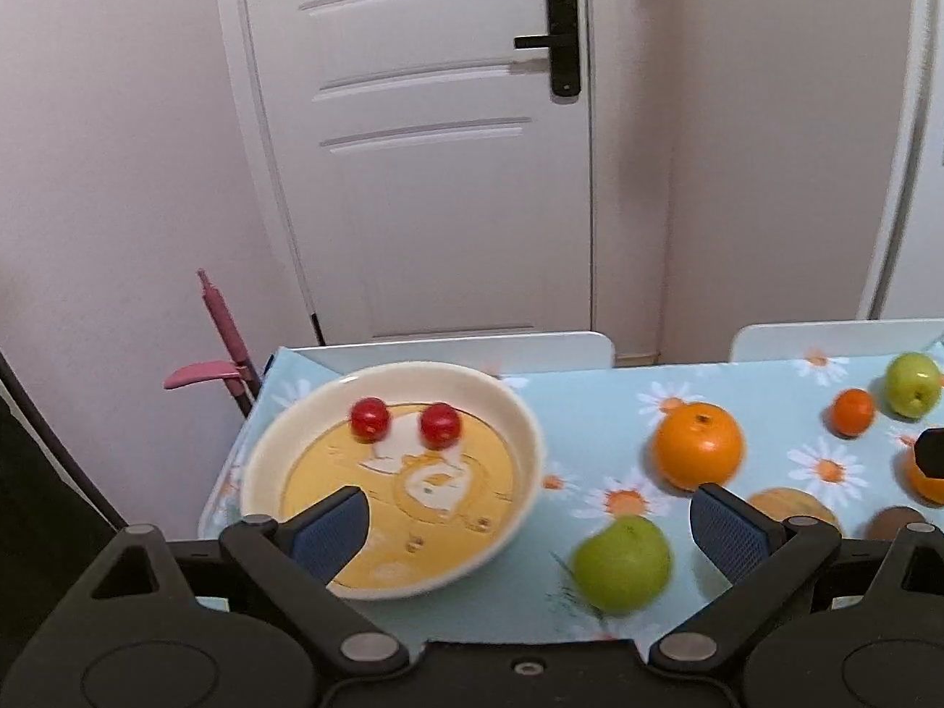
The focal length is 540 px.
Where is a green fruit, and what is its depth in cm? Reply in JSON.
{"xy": [622, 568], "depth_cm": 25.5}
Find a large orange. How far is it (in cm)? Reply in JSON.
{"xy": [699, 444], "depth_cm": 32.1}
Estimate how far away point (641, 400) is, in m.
0.416
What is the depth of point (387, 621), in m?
0.279
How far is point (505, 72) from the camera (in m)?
1.057
